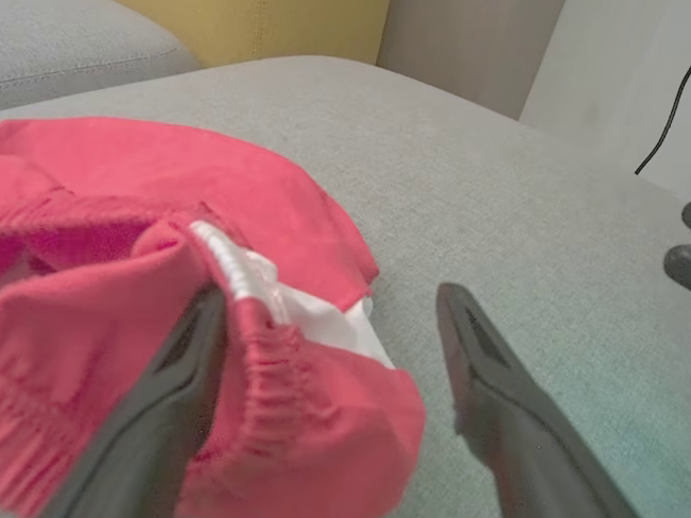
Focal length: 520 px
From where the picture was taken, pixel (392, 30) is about 853 millimeters away.
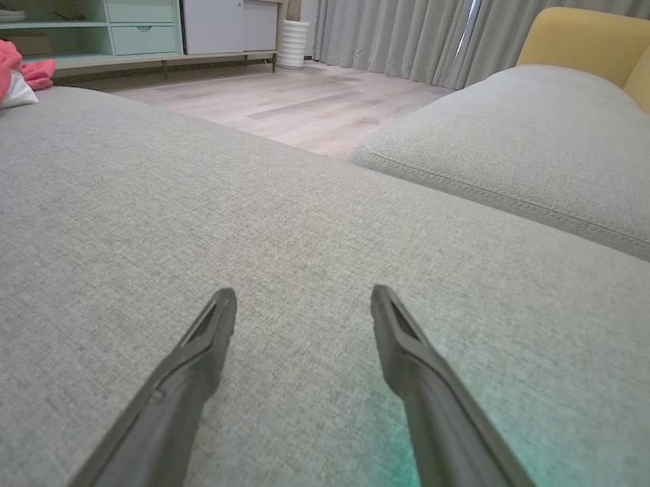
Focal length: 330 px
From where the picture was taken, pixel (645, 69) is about 1657 millimeters away.
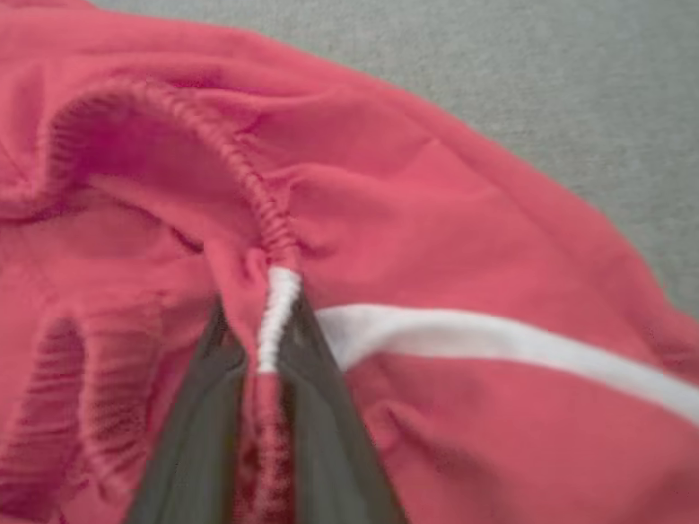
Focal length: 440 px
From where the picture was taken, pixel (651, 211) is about 142 millimeters away.
